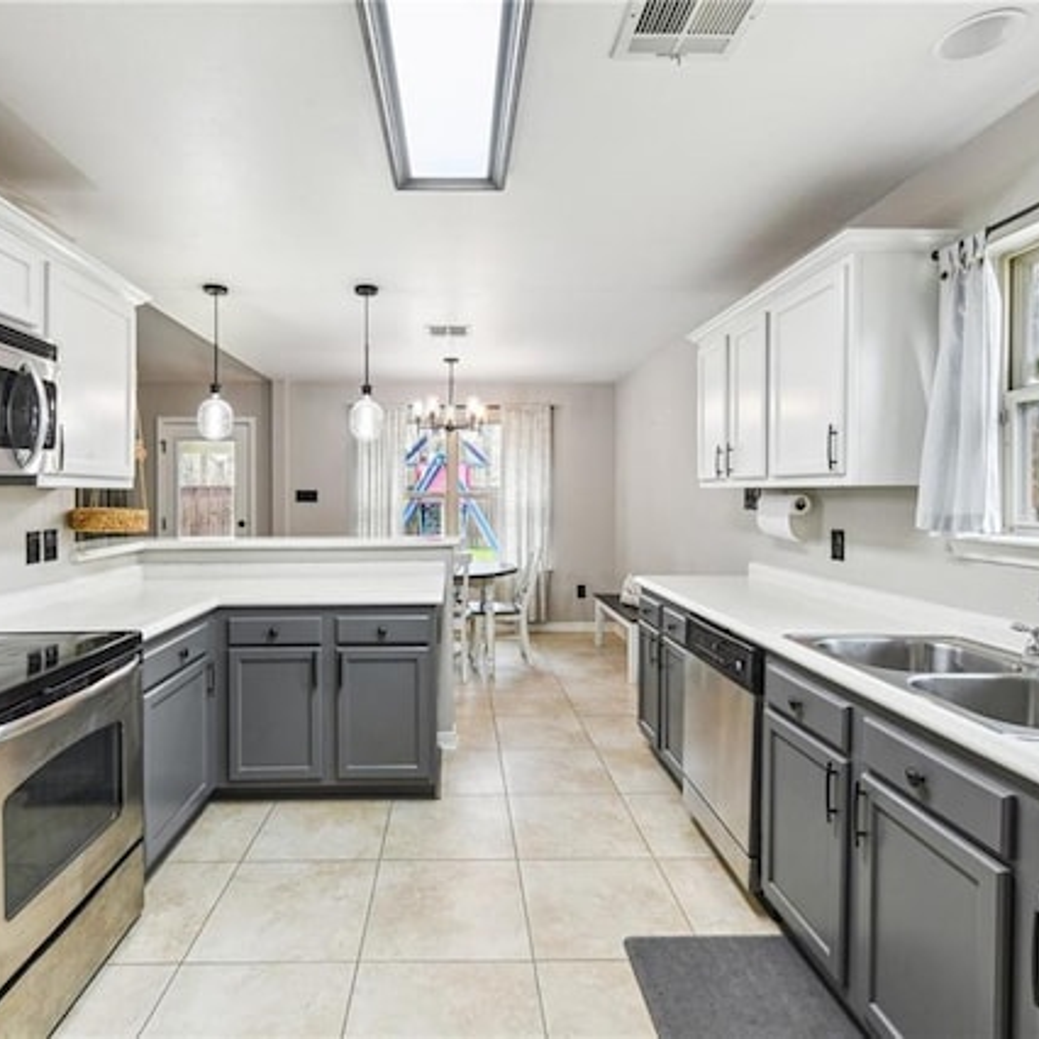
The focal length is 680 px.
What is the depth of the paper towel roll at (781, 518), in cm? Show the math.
Endpoints: (755, 517), (812, 517)
True size: about 25.4 cm
Size in the image = 812 - 755 = 57 px
Depth = focal length * true size / size in the image = 680 * 25.4 / 57 = 303.0 cm
